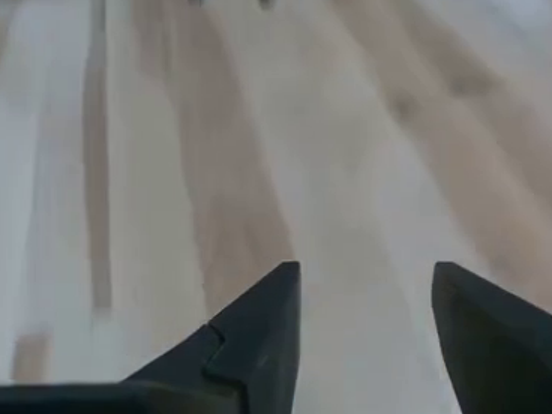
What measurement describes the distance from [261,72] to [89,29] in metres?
0.163

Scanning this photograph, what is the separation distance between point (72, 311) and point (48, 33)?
0.891 feet

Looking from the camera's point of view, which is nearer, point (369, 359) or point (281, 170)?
point (369, 359)

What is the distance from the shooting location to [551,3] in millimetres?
372

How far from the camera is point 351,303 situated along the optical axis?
0.757 ft

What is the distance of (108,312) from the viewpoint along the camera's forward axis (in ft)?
0.799

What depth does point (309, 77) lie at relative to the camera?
0.343 metres

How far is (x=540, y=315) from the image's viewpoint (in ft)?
0.243

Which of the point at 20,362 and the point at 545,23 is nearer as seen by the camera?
the point at 20,362

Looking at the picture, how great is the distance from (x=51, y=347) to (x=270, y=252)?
0.110 meters

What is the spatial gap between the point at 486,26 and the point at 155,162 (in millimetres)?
268

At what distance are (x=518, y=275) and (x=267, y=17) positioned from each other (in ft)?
0.930

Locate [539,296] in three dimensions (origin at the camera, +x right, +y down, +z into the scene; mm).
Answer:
(125, 42, 221)

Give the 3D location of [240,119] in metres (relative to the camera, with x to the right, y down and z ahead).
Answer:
(-0.022, -0.058, 0.322)

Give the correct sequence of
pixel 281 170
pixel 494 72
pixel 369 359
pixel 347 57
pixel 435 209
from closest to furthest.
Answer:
pixel 369 359
pixel 435 209
pixel 281 170
pixel 494 72
pixel 347 57

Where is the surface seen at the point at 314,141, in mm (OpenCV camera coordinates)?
(24, -41, 302)

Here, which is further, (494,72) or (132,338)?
(494,72)

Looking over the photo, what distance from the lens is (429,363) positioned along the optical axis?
208 mm

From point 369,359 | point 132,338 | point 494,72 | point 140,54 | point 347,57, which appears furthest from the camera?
point 140,54

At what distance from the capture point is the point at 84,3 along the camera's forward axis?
442mm

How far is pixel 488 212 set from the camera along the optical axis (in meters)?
0.253

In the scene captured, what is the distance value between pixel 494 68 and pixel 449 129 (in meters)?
0.074

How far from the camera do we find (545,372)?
6.0 cm
